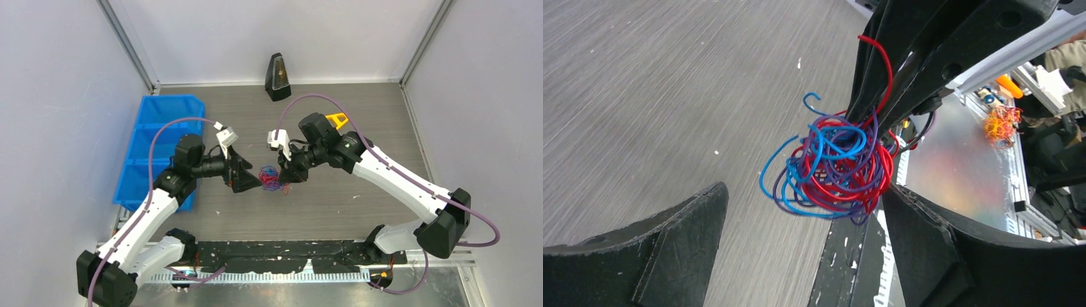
### What's the distance between the gripper's fingertips and the ball seen at (831, 169)? (in millimetres) Leave out the unit.
18

